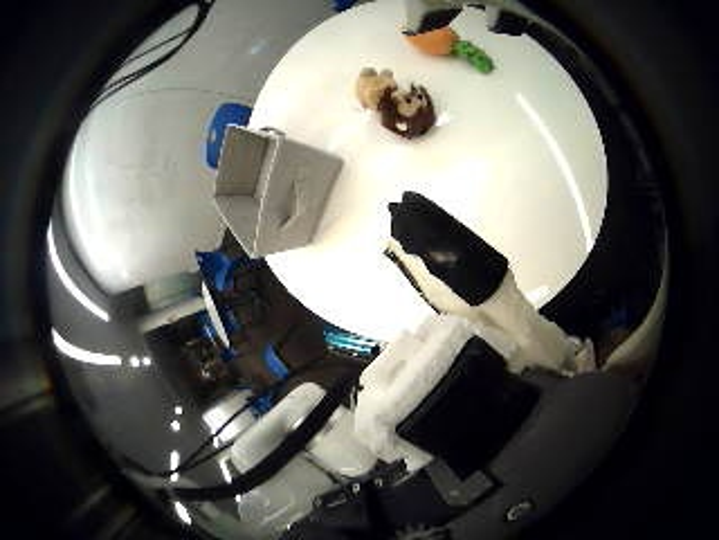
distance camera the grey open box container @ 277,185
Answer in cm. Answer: 24.4
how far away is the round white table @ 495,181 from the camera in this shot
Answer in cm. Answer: 19.1
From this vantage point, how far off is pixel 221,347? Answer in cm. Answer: 424.4
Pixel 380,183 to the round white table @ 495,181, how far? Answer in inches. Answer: 7.7
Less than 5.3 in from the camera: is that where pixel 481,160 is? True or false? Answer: False.
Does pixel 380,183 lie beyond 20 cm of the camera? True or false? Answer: True.
